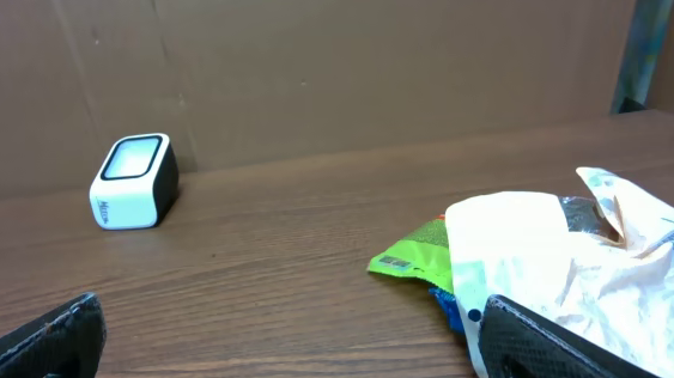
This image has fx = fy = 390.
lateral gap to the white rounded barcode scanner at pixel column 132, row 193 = Left 201mm.
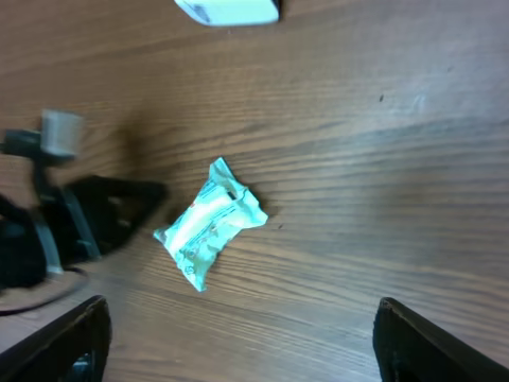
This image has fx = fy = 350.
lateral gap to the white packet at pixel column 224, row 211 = Left 18mm.
